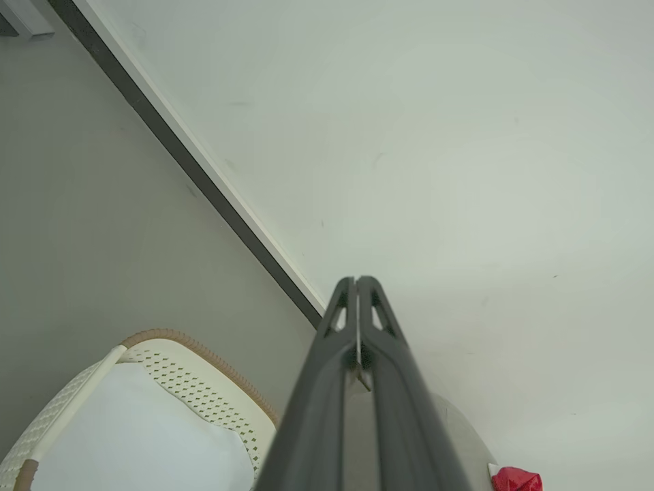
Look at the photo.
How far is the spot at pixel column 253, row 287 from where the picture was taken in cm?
about 77.5 cm
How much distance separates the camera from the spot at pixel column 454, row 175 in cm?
about 61.6 cm
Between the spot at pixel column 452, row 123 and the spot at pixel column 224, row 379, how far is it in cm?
about 54.6 cm
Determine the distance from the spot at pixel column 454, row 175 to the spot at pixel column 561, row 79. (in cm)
about 21.8 cm
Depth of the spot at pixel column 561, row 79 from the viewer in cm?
about 49.8 cm
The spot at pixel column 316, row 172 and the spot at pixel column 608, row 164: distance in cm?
about 52.7 cm
